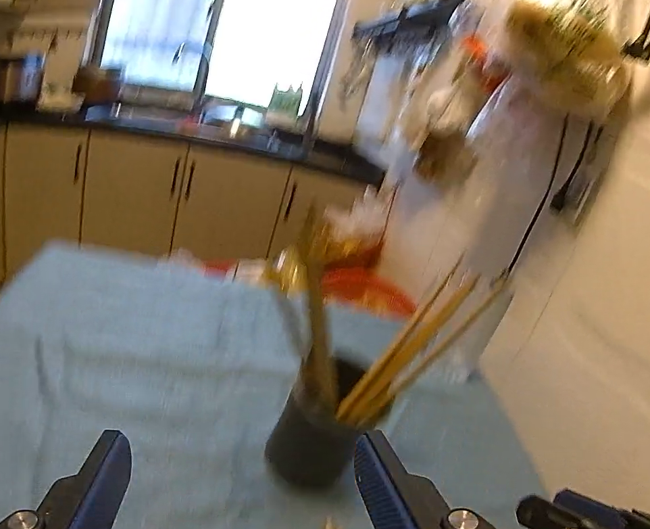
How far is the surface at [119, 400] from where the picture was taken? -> 334 mm.
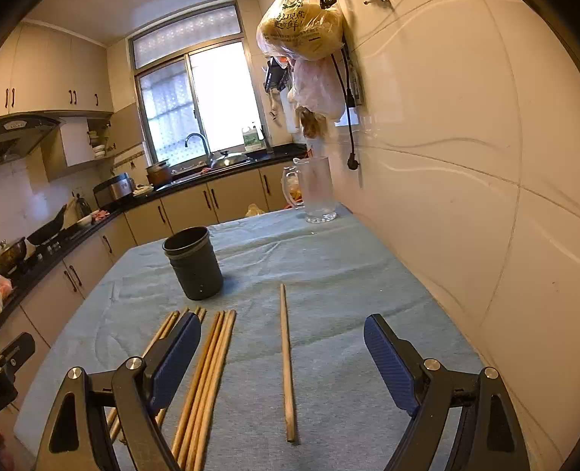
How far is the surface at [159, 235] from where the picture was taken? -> 1570 mm.
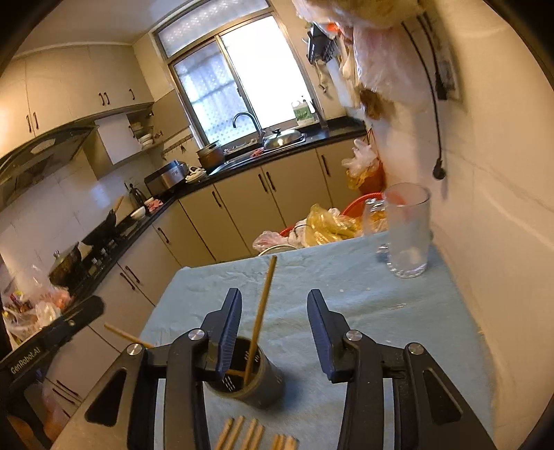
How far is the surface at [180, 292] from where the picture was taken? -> 543 mm.
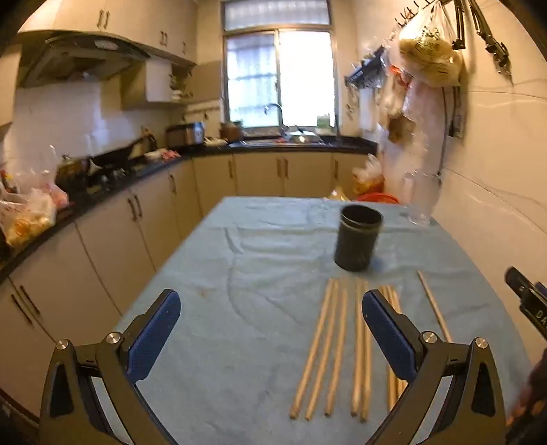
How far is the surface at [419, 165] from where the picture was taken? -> 815 mm.
